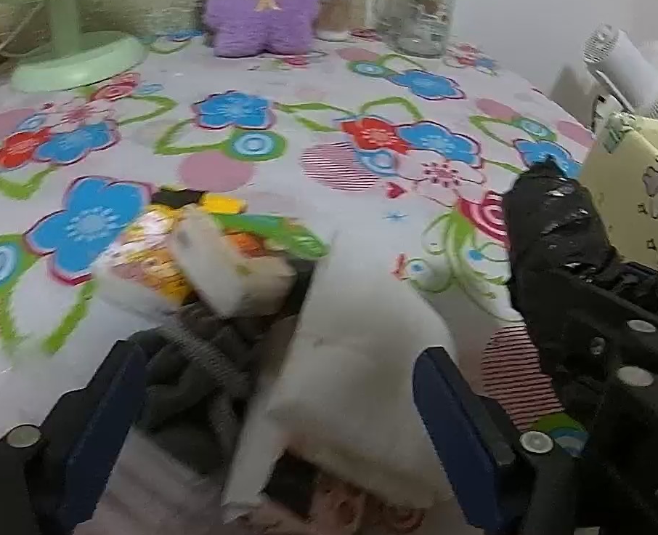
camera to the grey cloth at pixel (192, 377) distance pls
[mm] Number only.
144
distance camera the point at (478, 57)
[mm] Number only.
568
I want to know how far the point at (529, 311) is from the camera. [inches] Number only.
5.4
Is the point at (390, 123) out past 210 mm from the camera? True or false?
True.
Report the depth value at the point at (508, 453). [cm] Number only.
7.5
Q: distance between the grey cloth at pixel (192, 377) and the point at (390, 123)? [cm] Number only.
29.3
